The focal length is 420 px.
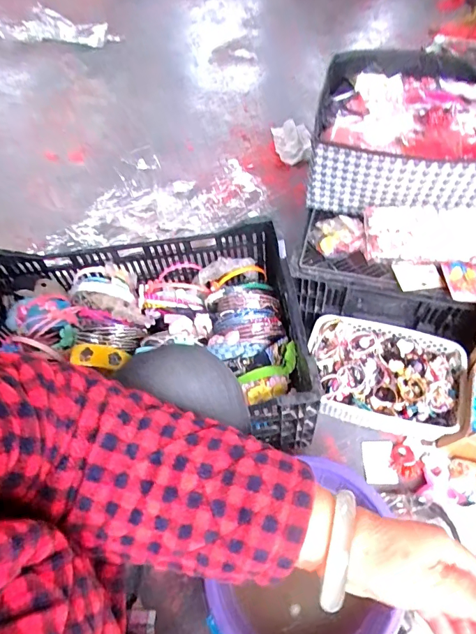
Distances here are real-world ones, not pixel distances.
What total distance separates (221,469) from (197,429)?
0.035 meters

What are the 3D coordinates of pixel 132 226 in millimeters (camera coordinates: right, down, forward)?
(-289, -248, 1179)

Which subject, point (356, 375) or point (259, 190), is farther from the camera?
point (259, 190)

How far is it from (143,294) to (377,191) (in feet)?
1.674

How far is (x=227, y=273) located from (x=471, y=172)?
0.482m

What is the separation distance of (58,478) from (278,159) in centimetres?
125.0

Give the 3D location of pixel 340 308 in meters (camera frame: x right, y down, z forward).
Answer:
(0.218, -0.017, 0.870)

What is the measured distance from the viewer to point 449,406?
0.729m

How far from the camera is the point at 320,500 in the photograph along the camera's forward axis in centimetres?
27.7

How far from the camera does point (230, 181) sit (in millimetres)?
1177

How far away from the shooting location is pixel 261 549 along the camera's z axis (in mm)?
263

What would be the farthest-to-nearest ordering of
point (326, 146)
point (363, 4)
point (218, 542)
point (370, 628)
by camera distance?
point (363, 4), point (326, 146), point (370, 628), point (218, 542)

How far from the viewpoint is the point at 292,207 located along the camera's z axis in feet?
3.997

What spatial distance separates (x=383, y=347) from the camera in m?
0.802

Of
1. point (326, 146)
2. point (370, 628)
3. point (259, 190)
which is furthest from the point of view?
point (259, 190)

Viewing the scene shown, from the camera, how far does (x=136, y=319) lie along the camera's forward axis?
0.856m

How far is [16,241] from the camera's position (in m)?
1.299

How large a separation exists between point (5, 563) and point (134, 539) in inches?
3.99

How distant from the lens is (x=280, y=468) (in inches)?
11.27

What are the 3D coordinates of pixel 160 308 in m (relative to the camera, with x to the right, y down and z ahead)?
(-0.154, -0.017, 0.855)

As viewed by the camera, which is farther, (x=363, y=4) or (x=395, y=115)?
(x=363, y=4)

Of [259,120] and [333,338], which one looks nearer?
[333,338]

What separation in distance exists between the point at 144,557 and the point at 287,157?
1.272m
